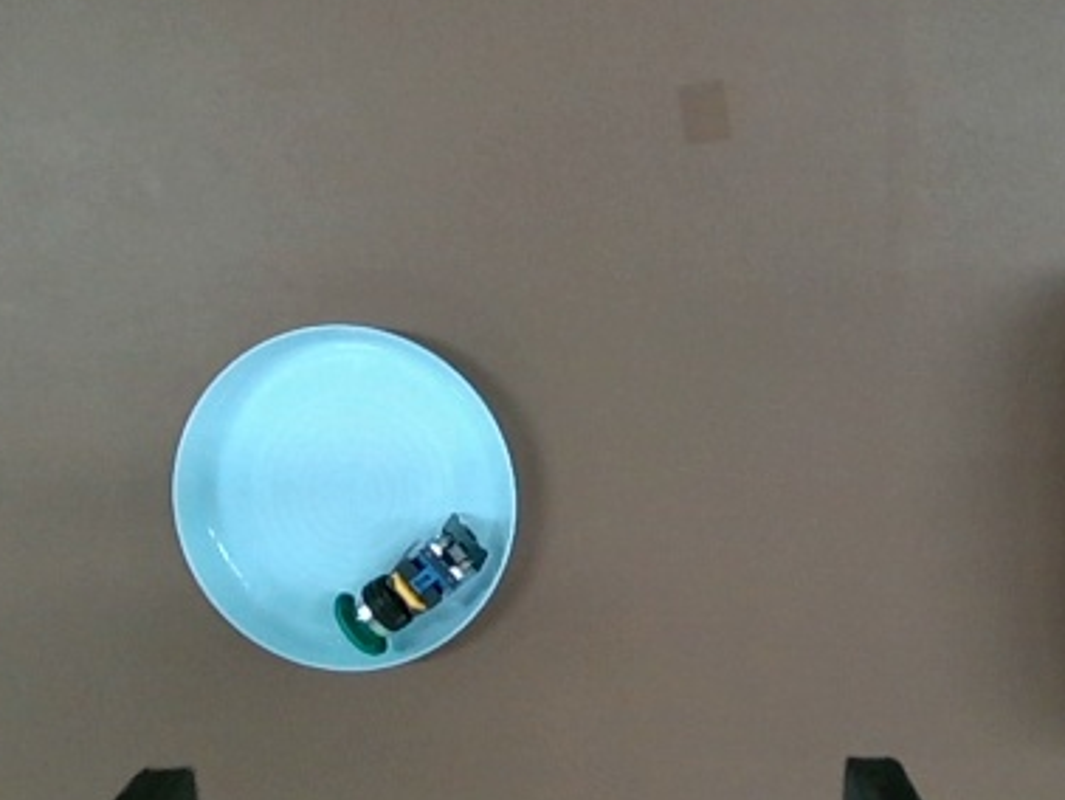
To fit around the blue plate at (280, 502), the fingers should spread 18.5 cm.
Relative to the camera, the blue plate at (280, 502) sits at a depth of 59.2 cm.
